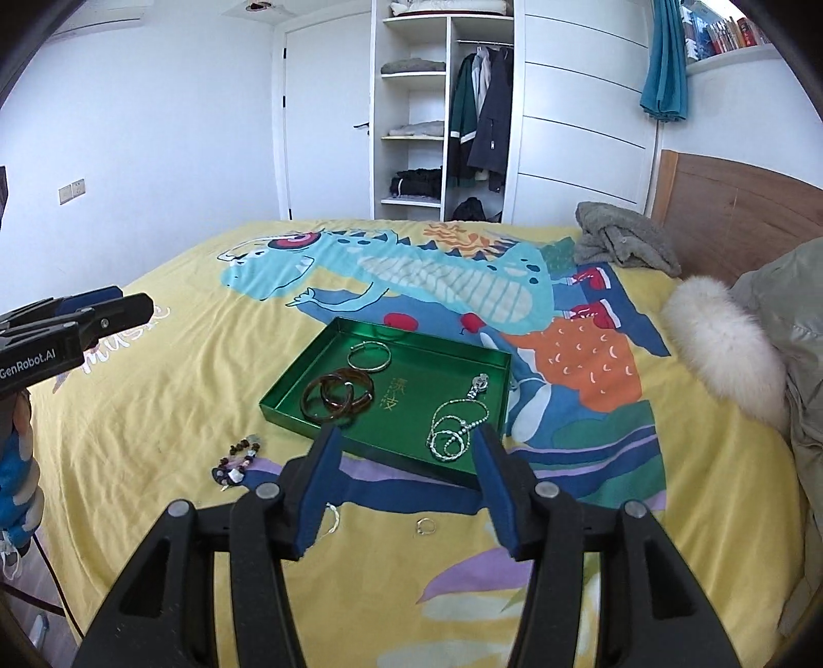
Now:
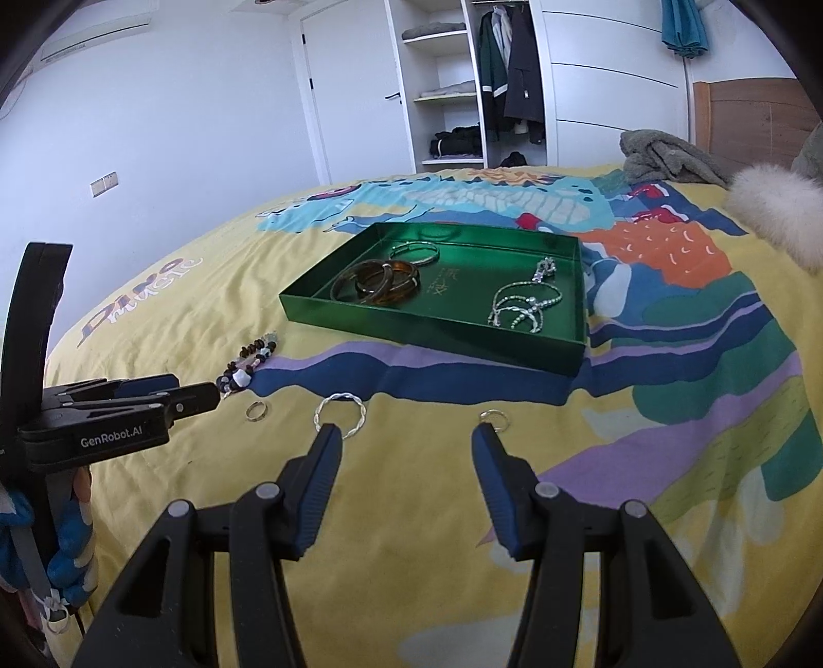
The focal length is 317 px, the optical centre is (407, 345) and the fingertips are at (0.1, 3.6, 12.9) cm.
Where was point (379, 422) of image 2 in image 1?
[348, 525]
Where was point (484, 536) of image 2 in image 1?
[420, 598]
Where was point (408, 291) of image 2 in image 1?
[364, 404]
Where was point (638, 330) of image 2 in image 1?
[544, 453]
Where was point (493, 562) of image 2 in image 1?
[426, 614]
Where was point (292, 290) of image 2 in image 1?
[270, 399]
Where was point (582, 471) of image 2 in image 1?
[482, 567]
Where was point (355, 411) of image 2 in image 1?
[331, 516]
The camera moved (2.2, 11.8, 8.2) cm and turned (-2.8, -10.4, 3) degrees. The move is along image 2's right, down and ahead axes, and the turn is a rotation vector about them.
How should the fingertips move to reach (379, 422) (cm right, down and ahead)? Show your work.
In image 1: (348, 525)
Lens distortion: too large to triangulate
Depth by eye ≈ 21.7 cm
Right of the camera = (x - centre x) × depth / focal length = (379 - 407) × 21.7 / 317 = -1.9 cm
Down from the camera = (y - centre y) × depth / focal length = (422 - 345) × 21.7 / 317 = 5.3 cm
From the fingertips = (right, down, depth) - fingertips = (-1.9, 5.3, 21.7) - (0.1, 3.6, 12.9) = (-2.0, 1.7, 8.8) cm
Between the fingers? no
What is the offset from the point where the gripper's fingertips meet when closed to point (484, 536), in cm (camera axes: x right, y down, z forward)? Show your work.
In image 1: (420, 598)
Lens distortion: too large to triangulate
Depth by eye ≈ 14.4 cm
Right of the camera ≈ 4.2 cm
Down from the camera ≈ 10.2 cm
From the fingertips = (right, down, depth) - fingertips = (4.2, 10.2, 14.4) - (0.1, 3.6, 12.9) = (4.1, 6.6, 1.5) cm
Between the fingers? no
